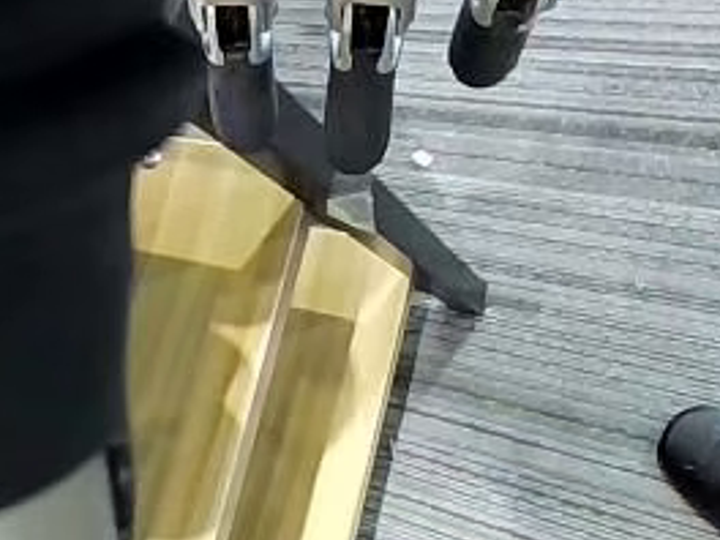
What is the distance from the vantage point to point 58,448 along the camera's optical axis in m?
0.06

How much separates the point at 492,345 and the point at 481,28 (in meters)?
0.47

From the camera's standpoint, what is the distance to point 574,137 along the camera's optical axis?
24.02 inches

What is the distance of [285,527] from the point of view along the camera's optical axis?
52.5 cm

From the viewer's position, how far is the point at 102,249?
0.194 ft

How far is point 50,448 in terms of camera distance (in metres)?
0.06

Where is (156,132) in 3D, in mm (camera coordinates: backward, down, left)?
(-58, -10, 15)

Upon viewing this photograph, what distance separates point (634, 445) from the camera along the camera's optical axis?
1.847 feet

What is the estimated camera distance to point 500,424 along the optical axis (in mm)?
592

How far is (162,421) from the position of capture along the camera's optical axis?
369 mm

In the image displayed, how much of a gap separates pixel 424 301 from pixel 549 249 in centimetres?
9.8

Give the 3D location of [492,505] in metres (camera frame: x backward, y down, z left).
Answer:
(-0.584, 0.158, -0.088)

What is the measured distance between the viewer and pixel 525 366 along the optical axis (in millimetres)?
593

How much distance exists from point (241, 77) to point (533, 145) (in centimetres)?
50.7

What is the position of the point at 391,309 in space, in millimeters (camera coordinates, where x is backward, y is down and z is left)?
(-530, 25, -19)
